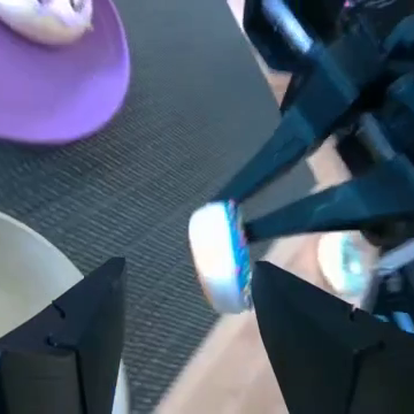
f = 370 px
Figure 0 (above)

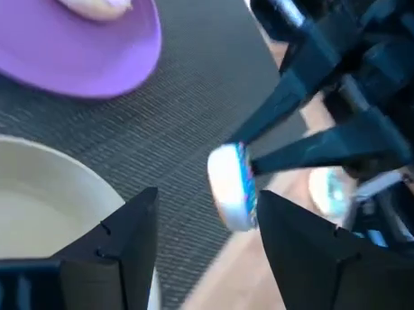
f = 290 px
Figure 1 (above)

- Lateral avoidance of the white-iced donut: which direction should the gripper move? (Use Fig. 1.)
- Right.
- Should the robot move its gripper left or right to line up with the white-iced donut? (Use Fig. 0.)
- Left.
